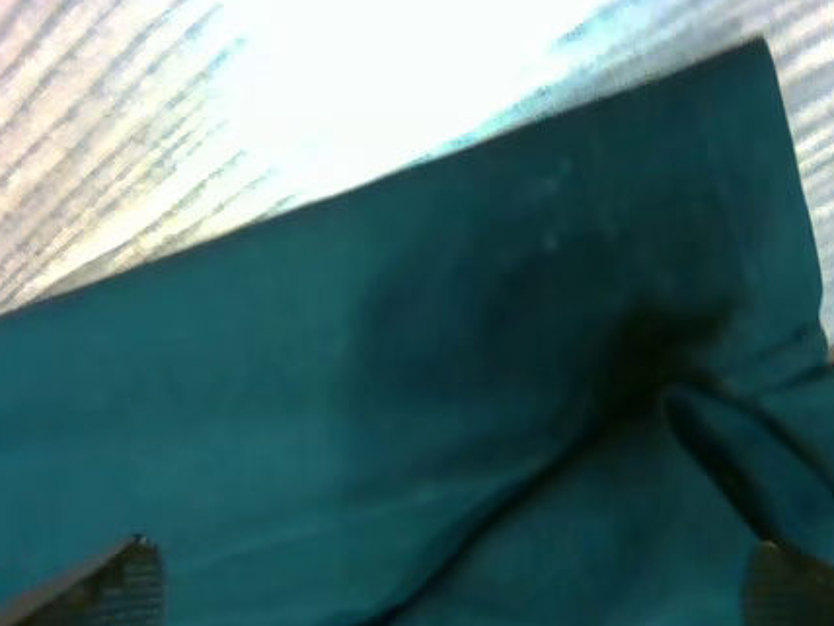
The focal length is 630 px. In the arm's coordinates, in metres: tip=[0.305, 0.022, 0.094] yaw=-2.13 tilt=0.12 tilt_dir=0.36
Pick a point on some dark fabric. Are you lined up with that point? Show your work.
Dark fabric: at (454, 412)
Spot straight below the gripper: (486, 338)
Gap right in the picture ~ -0.010 m
Gap up in the picture ~ -0.026 m
Picture right, in the arm's axes = (cos(yaw), sin(yaw)) = (cos(-2.13), sin(-2.13)) = (-0.531, -0.848)
Picture up, in the arm's axes = (-sin(yaw), cos(yaw)) = (0.848, -0.531)
Move = gap right * picture right + gap up * picture up = -0.010 * (-0.531, -0.848) + (-0.026) * (0.848, -0.531) = (-0.017, 0.022) m
Goal = tip + move = (0.305, 0.022) + (-0.017, 0.022) = (0.288, 0.044) m
Distance to move = sqrt((-0.017)**2 + 0.022**2) = 0.028 m
Lined up (within 0.02 m)? 0.028 >= 0.02, so no
